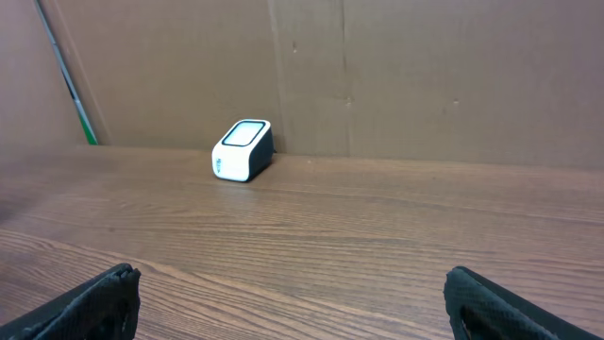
Say the depth of the green-tipped rod at (65, 76). Give it in inches. 37.2
need width of the scanner at (243, 150)
Give it in inches. 5.1
